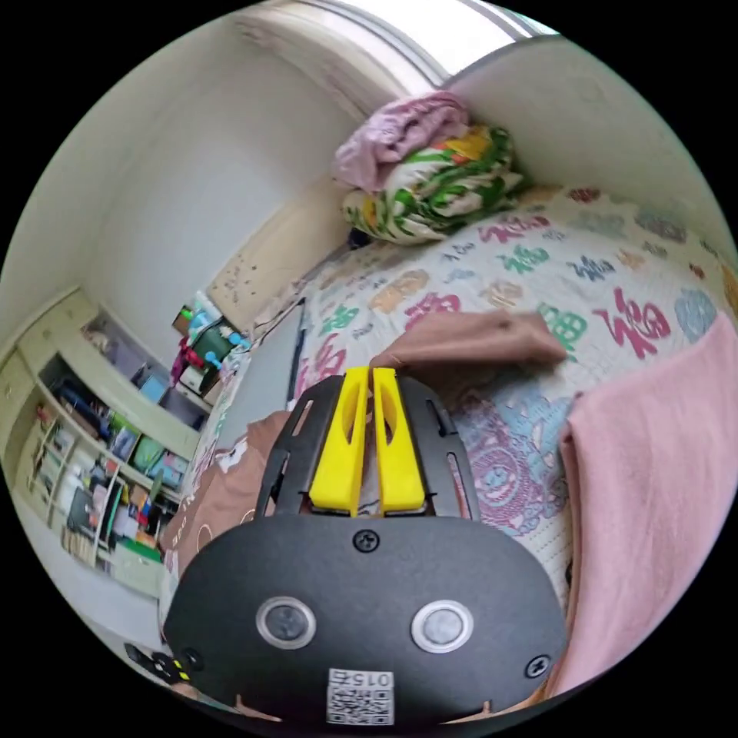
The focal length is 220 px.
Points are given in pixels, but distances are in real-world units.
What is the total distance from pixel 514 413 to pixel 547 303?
20.7 centimetres

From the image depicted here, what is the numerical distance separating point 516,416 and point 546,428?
0.038m

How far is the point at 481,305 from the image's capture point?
351mm

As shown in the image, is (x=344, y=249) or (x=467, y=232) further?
(x=344, y=249)

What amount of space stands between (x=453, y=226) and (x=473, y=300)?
18.94 inches

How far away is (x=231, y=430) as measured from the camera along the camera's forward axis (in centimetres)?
67.7

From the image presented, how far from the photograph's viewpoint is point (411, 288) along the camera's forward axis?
541 mm

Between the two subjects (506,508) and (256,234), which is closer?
(506,508)

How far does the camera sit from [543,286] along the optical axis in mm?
290

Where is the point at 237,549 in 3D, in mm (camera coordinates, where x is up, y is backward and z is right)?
(-45, -39, -34)

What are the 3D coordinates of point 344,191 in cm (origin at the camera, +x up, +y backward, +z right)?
(150.2, -139.7, -21.1)

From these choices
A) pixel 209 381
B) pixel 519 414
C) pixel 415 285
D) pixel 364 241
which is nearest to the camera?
pixel 519 414

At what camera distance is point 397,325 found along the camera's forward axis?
46.4cm

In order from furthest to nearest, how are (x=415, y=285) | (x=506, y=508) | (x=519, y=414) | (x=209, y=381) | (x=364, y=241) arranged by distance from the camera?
(x=209, y=381) → (x=364, y=241) → (x=415, y=285) → (x=519, y=414) → (x=506, y=508)

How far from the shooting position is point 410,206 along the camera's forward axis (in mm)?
562

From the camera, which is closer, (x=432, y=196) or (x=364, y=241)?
(x=432, y=196)

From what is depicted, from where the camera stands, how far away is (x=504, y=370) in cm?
24.9

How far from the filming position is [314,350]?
2.087 feet

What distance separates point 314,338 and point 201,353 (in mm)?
1730

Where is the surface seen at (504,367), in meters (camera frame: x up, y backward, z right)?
(0.012, -0.251, 0.175)

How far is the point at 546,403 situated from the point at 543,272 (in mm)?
286

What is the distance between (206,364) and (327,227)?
1676 mm

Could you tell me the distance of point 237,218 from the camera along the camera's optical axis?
1406 millimetres
